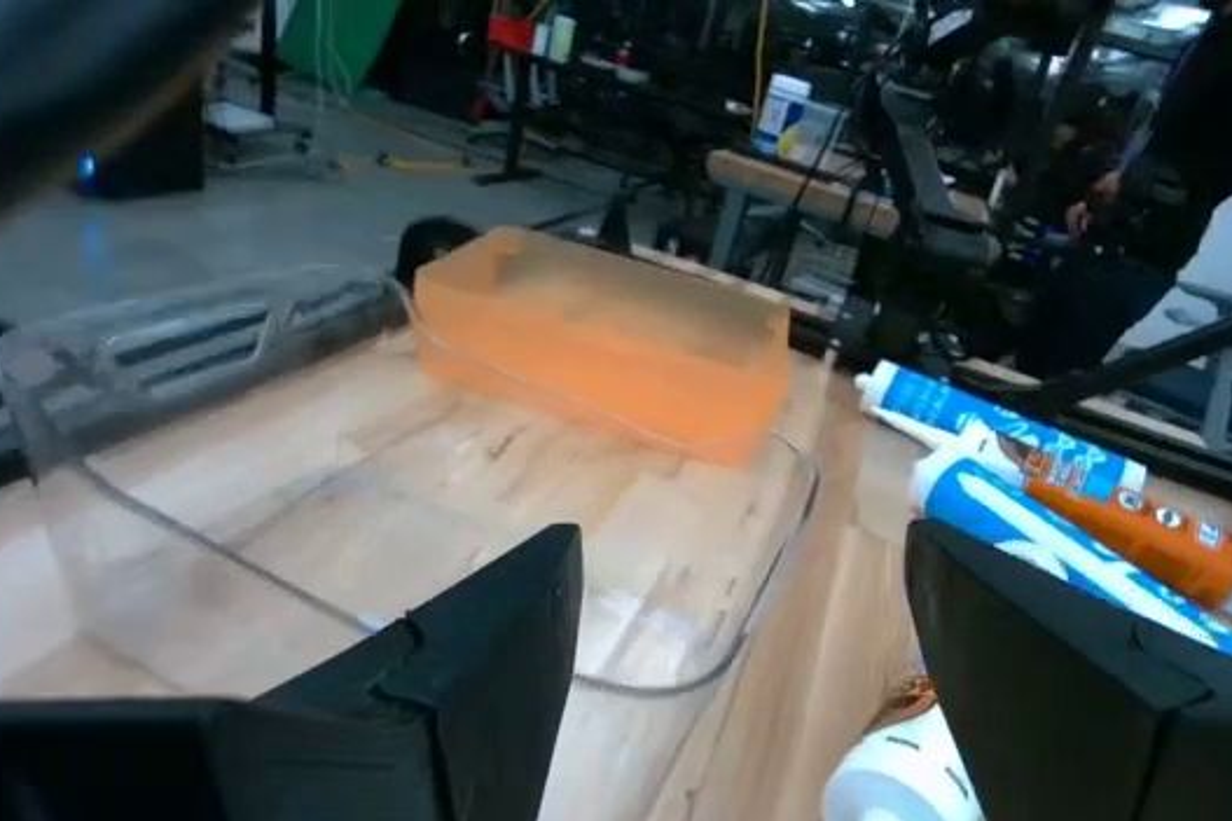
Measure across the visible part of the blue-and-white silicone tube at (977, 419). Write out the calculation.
Real size ≈ 23.9 cm
Opposite edges: (856, 379), (1146, 476)
Apparent size = sqrt((1146 - 856)^2 + (476 - 379)^2) = 306 px
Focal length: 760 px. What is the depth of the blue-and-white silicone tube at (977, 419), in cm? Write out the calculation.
Distance from the camera = focal length * real size / apparent size = 760 * 23.9 / 306 = 59.4 cm
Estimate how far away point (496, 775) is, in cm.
7.4
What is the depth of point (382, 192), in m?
4.14
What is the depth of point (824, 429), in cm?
62.3
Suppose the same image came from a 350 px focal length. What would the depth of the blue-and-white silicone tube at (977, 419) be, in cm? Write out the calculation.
Distance from the camera = focal length * real size / apparent size = 350 * 23.9 / 306 = 27.3 cm
